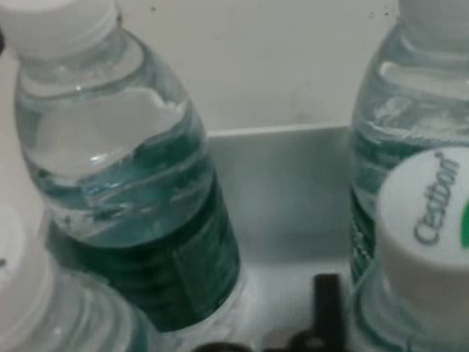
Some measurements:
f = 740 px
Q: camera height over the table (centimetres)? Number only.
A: 30.2
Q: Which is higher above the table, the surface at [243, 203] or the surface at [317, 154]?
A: surface at [317, 154]
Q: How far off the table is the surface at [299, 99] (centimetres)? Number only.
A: 0.0
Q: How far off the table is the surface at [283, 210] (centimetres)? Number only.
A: 2.7
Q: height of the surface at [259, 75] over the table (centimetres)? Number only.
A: 0.0
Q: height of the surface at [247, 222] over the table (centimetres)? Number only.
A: 2.1
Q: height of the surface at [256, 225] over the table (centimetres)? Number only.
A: 1.8
